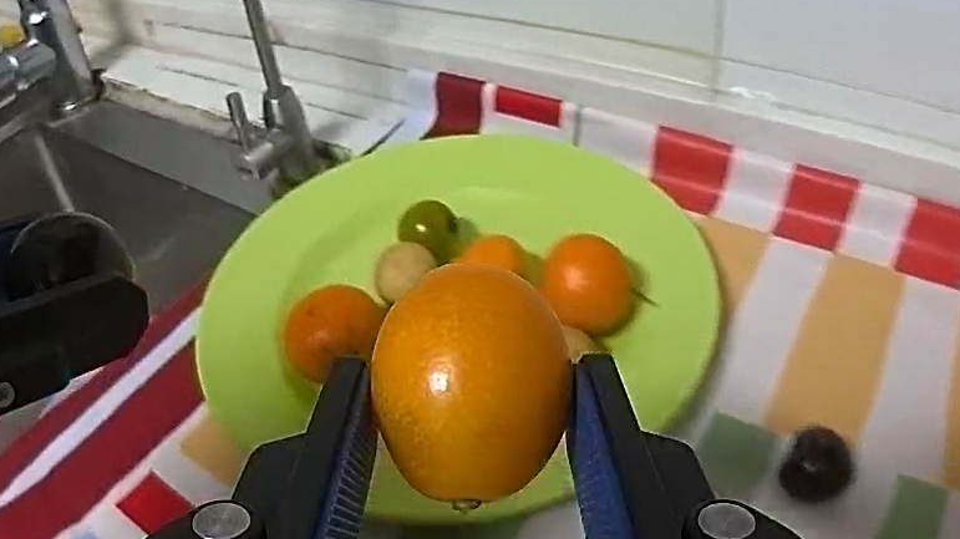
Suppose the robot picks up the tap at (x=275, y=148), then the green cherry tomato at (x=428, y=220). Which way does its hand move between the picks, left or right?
right

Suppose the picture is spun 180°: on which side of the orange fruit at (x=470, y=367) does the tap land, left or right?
right

